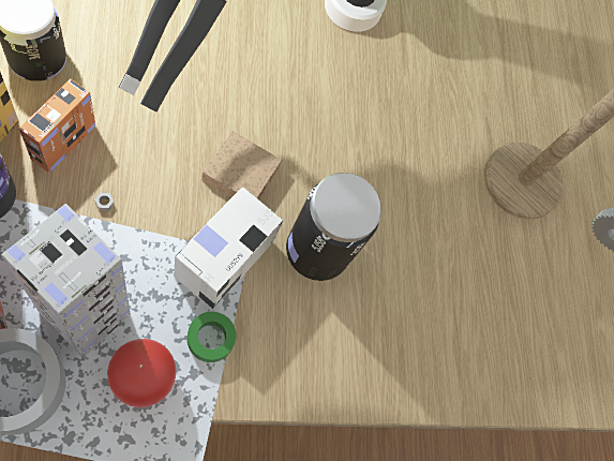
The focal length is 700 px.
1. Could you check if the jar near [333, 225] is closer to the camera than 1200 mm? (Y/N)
Y
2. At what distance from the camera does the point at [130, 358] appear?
714 mm
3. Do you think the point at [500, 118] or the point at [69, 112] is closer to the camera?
The point at [69, 112]
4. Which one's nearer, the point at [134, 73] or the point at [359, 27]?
The point at [134, 73]
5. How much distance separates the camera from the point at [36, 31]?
785 mm
